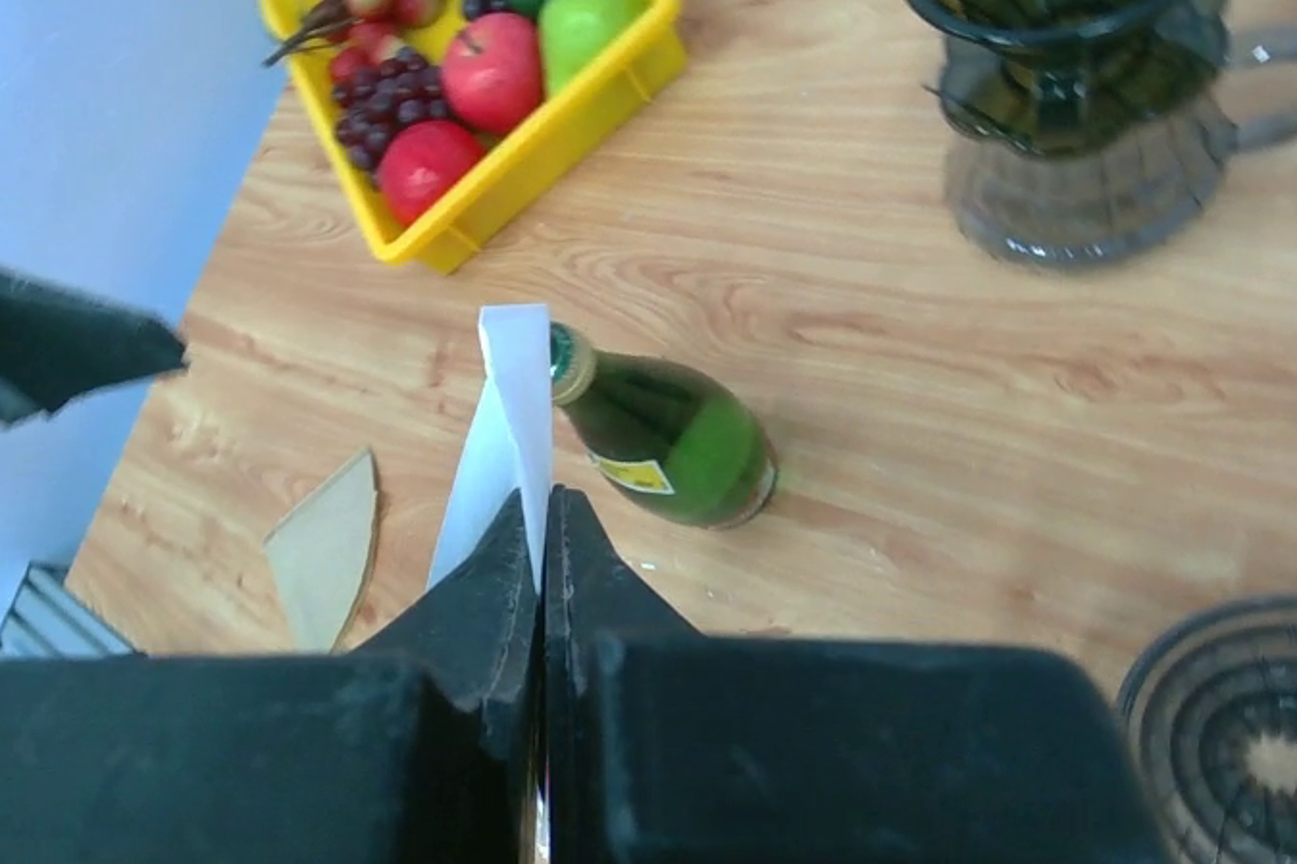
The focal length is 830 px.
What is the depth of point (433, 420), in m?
0.555
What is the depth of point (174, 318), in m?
0.804
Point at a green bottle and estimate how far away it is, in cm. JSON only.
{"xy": [676, 441], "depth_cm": 33.4}
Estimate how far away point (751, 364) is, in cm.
44.8
